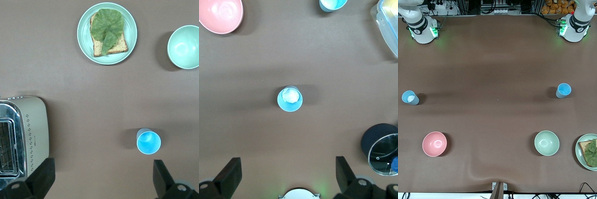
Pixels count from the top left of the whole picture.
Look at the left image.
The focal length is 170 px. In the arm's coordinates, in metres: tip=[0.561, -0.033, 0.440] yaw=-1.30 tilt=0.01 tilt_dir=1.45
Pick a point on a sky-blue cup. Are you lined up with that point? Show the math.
Sky-blue cup: at (149, 141)
Spot straight below the gripper: (113, 112)
Offset right in the picture ~ 0.124 m
Offset up in the picture ~ -0.102 m
Picture right, in the arm's axes = (cos(yaw), sin(yaw)) = (cos(-1.30), sin(-1.30)) = (0.267, -0.964)
Picture up, in the arm's axes = (-sin(yaw), cos(yaw)) = (0.964, 0.267)
Move = offset right * picture right + offset up * picture up = 0.124 * (0.267, -0.964) + (-0.102) * (0.964, 0.267) = (-0.065, -0.147) m
New position = tip + move = (0.561, -0.033) + (-0.065, -0.147) = (0.496, -0.180) m
Length of the move = sqrt((-0.065)**2 + (-0.147)**2) = 0.161 m
Lined up (within 0.02 m)? 0.161 >= 0.02, so no
